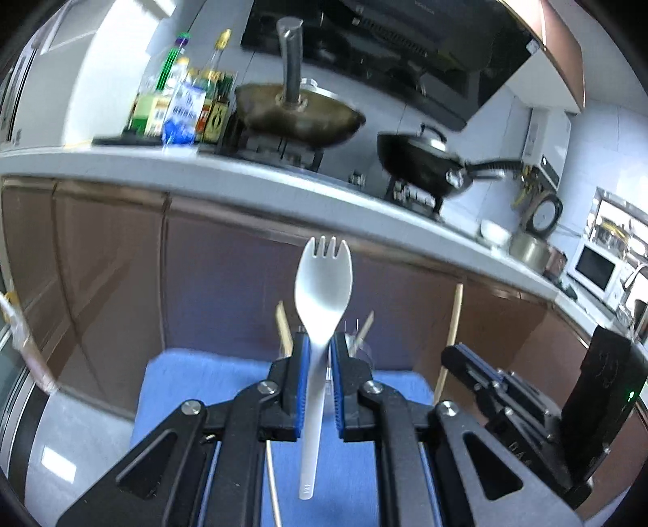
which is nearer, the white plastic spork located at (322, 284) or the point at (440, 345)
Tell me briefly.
The white plastic spork located at (322, 284) is in front.
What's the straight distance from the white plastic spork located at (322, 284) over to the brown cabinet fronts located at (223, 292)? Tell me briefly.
About 29.0 cm.
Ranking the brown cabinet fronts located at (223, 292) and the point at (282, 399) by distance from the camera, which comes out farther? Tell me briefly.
The brown cabinet fronts located at (223, 292), it's more distant.
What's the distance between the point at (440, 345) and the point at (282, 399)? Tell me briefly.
roughly 57.8 cm
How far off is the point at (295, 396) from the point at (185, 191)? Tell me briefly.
~30.0 cm
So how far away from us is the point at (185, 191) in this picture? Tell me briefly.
27.7 cm or so.
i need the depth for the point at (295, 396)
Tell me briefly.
Roughly 7.6 cm.
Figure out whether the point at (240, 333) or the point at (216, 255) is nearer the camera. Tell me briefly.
The point at (216, 255), it seems.
